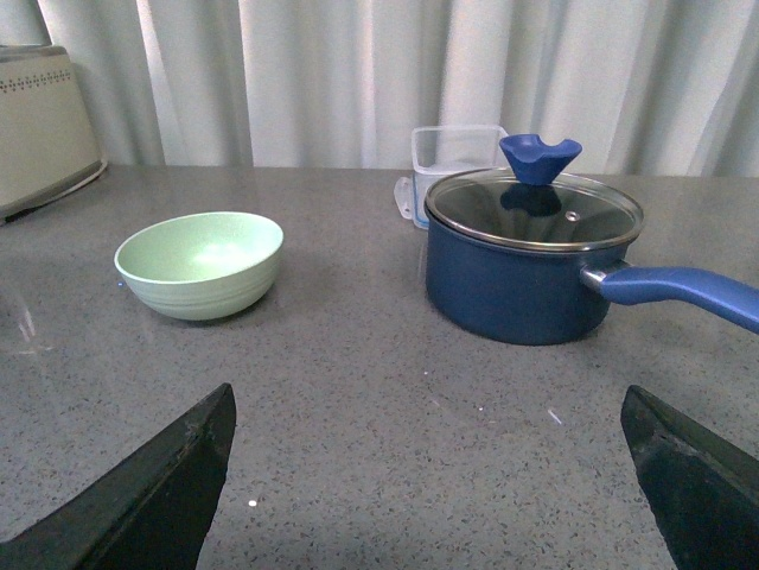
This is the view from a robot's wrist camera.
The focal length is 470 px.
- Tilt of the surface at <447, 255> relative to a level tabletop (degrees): 87
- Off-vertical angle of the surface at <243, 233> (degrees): 18
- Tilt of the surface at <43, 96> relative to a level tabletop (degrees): 89
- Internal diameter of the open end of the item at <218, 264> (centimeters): 13.0
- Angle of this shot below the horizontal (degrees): 30
